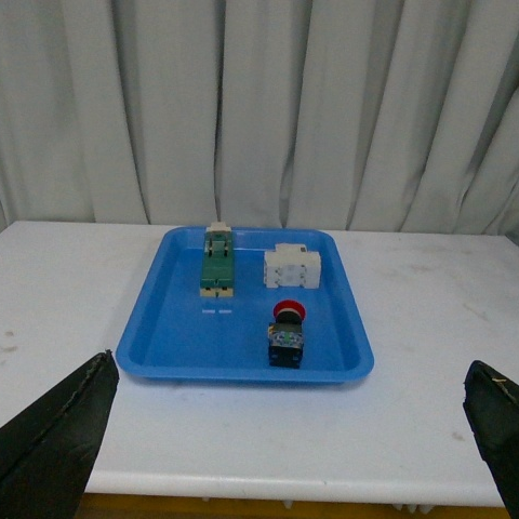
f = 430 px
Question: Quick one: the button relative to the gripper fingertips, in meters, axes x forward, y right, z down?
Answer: [0.356, 0.037, 0.051]

